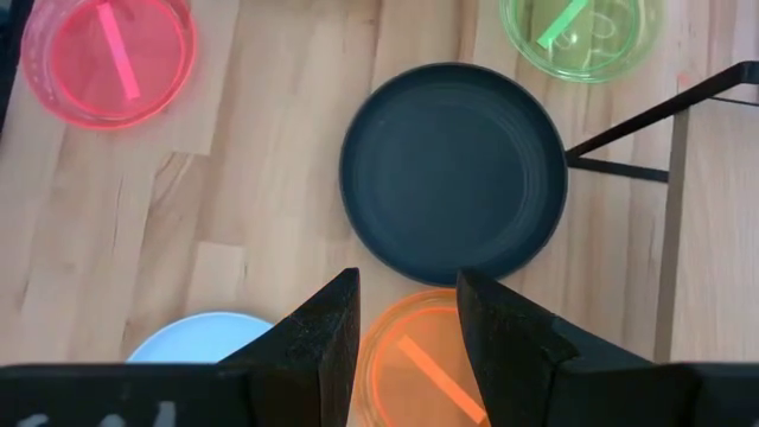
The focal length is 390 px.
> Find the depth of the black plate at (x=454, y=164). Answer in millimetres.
351 mm
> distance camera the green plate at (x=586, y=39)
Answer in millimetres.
375 mm
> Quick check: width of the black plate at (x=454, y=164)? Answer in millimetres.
196 mm
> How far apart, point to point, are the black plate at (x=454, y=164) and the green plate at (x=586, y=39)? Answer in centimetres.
18.7 cm
